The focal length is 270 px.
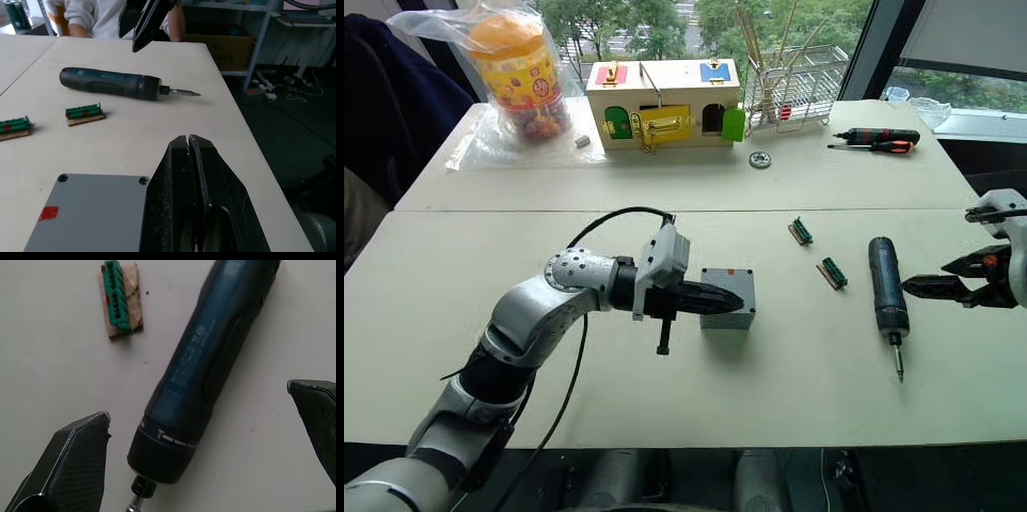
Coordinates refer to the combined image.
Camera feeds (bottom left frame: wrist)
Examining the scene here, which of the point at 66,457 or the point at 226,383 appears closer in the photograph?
the point at 66,457

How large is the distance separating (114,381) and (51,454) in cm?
11.7

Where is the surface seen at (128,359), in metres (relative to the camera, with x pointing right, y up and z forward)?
(-0.027, 0.018, 0.185)

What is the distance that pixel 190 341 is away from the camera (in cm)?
15.0

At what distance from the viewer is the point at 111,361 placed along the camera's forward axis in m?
0.187

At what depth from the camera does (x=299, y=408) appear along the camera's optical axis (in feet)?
0.308

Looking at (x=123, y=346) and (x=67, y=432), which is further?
(x=123, y=346)

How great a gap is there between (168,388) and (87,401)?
0.222 feet

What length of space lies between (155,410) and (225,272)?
0.087 metres

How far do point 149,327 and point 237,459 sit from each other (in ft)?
0.347

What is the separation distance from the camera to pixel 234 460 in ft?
0.561

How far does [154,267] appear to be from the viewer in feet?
0.610

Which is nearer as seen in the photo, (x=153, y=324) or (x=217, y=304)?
(x=217, y=304)

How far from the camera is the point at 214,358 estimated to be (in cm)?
14.8

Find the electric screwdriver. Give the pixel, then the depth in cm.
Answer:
(208, 358), 14.7 cm

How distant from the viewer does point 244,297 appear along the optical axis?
5.81 inches

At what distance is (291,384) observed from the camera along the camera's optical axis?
10.0cm

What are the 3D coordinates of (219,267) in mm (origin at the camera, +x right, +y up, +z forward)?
(29, 67, 152)
